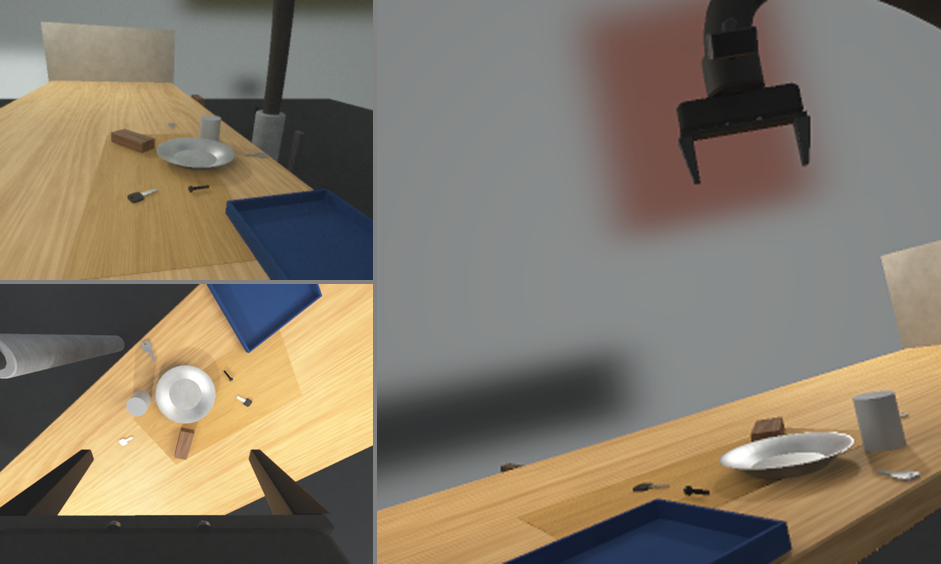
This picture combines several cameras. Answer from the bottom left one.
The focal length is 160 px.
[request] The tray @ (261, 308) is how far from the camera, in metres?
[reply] 0.34 m.
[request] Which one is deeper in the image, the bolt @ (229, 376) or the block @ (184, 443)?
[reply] The block.
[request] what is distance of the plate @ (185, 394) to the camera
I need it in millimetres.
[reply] 418 mm.
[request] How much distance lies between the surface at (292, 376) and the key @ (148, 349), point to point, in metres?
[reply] 0.35 m.
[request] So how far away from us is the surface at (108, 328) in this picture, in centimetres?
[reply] 100 cm.
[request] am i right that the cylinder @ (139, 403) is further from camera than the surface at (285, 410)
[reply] No.
